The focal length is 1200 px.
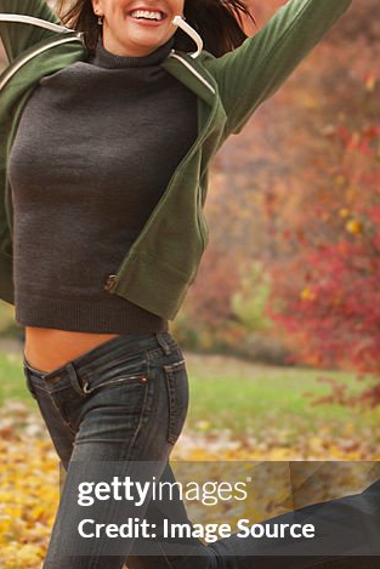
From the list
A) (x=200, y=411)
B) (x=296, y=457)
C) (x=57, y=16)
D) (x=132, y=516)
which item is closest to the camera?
(x=132, y=516)

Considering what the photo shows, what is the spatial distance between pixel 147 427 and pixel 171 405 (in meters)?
0.09

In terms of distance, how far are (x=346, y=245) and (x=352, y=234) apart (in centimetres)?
41

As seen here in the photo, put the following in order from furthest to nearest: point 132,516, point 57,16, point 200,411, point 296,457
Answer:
point 200,411
point 296,457
point 57,16
point 132,516

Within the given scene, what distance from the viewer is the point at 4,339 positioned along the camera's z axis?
73.2ft

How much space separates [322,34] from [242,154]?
68.8 feet

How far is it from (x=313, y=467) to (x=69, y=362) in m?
1.30

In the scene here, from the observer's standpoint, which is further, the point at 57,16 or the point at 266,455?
the point at 266,455

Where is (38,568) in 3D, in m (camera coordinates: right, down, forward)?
(-0.73, 1.36, 5.69)

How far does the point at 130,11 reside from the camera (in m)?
2.59

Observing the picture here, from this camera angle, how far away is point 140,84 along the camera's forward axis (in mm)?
2604

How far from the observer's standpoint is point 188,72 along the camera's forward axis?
2.55 m

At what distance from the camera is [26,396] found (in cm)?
1311

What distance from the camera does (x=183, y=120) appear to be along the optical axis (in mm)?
2553

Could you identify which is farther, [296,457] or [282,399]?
[282,399]

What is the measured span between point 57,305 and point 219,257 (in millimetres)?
20590

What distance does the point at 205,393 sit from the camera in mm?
14712

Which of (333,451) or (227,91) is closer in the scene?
(227,91)

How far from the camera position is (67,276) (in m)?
2.48

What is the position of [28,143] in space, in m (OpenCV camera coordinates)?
(-0.34, -0.30, 2.52)

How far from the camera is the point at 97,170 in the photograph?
2.47 meters

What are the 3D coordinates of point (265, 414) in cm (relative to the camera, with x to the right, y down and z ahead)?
(81, 140, 1290)

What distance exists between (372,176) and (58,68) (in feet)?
25.9
